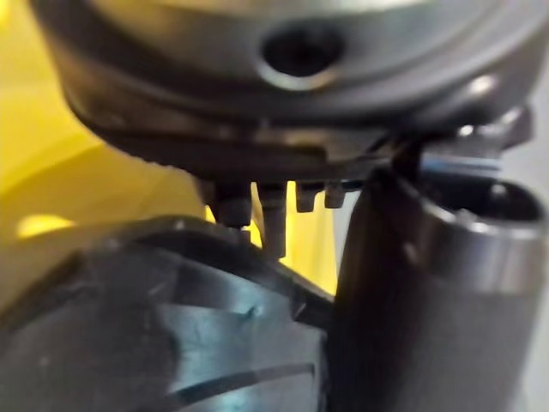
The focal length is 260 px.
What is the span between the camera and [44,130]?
0.106 m

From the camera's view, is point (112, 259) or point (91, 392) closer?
point (91, 392)

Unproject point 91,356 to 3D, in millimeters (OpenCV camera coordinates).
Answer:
(-51, 36, 67)

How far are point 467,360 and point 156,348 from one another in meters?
0.079

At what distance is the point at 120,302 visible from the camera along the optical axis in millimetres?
79

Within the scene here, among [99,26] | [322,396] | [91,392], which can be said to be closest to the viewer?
[99,26]

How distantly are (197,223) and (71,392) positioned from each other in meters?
0.059

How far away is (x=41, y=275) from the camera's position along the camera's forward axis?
0.081 m

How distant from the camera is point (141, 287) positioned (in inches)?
3.26

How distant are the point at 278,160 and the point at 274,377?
0.069 meters

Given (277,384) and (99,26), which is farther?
(277,384)

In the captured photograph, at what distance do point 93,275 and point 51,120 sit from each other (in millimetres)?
76

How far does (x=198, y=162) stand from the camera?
6.9 centimetres

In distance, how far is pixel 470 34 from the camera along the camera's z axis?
0.038 meters

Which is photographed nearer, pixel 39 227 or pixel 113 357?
pixel 113 357

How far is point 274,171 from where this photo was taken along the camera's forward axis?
0.231 feet

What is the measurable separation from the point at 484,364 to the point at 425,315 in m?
0.015

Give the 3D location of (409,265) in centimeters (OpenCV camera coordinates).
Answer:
(2.3, 0.8, 4.8)

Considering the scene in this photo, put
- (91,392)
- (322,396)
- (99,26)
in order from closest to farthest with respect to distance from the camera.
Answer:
1. (99,26)
2. (91,392)
3. (322,396)

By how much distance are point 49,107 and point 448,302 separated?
15.7cm

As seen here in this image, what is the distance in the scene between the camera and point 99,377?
66 millimetres

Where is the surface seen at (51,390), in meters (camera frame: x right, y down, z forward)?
(-0.057, 0.041, 0.061)

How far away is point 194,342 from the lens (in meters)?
0.082
